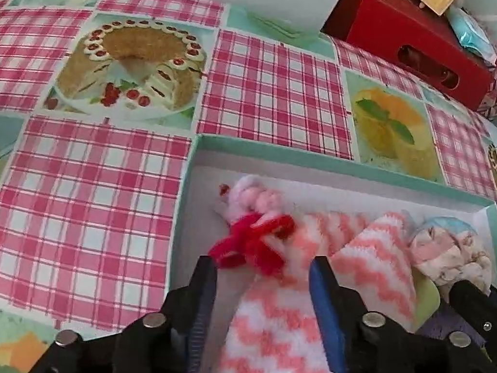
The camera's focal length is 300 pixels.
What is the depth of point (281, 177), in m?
0.191
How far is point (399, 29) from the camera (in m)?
0.358
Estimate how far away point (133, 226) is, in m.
0.154
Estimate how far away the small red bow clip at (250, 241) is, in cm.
14.4
